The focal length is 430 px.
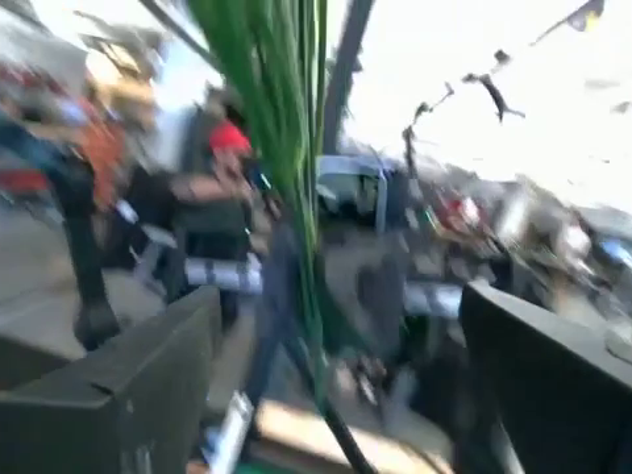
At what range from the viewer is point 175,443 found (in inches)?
3.08

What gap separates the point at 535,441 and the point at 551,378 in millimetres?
14

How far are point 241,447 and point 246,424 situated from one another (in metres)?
0.04

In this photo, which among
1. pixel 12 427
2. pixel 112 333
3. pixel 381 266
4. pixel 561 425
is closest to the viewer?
pixel 12 427

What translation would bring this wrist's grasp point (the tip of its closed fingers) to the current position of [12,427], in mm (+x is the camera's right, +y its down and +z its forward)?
(-32, -1, -71)

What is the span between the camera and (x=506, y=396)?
0.292 feet

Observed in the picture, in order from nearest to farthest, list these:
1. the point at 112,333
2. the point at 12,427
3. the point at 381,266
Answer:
the point at 12,427, the point at 381,266, the point at 112,333

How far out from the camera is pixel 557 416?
7.5 centimetres

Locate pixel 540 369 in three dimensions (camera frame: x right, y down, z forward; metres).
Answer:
(0.040, 0.024, 0.079)

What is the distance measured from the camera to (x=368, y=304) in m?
0.18

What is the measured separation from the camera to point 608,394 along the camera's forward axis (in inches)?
2.55

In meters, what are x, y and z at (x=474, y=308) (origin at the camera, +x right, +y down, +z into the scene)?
(0.037, 0.017, 0.102)

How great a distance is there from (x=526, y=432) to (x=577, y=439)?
0.01 m

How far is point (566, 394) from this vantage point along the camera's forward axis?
0.240 feet

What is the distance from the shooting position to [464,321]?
0.348 feet

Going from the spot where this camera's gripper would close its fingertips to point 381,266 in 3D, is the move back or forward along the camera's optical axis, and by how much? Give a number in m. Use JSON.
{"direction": "forward", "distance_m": 0.073}

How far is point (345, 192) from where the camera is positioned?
23.6 centimetres

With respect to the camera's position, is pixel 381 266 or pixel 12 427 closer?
pixel 12 427

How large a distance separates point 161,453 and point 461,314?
7.5 cm

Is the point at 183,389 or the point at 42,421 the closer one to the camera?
the point at 42,421

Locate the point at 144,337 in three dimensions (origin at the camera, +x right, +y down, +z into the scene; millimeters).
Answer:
(-30, 17, 72)

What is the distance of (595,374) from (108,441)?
0.07m

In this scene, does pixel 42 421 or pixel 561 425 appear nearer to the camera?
pixel 42 421

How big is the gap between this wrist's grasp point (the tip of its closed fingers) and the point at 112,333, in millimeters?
680

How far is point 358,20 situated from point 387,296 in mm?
519

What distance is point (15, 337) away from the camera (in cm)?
218.0

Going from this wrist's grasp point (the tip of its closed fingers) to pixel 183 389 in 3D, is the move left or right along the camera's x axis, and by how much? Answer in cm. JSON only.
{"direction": "left", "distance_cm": 3.0}
